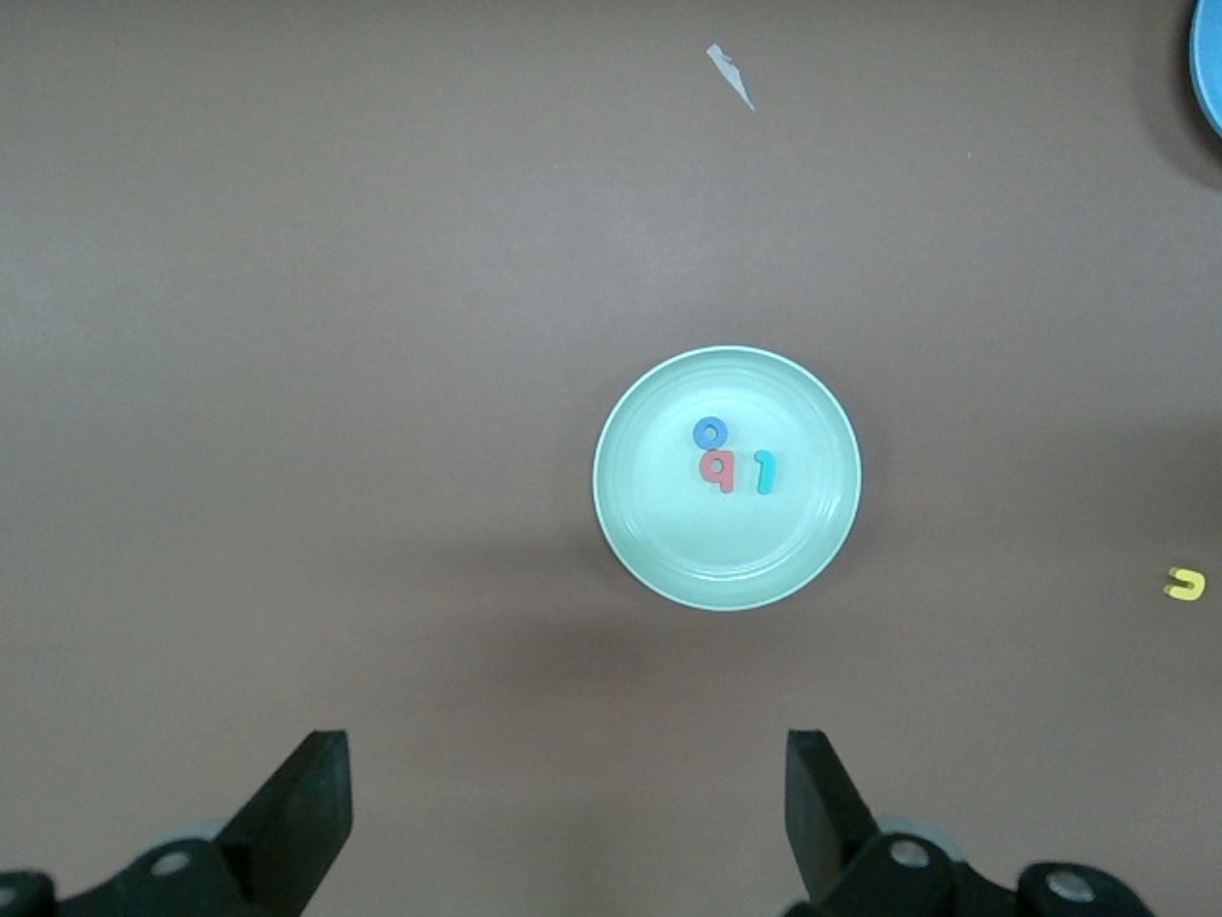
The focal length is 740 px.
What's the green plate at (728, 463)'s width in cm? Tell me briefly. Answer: About 19.5 cm, judging by the image.
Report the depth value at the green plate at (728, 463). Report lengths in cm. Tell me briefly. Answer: Roughly 56.0 cm from the viewpoint.
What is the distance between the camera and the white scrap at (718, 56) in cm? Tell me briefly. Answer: 53.2 cm.
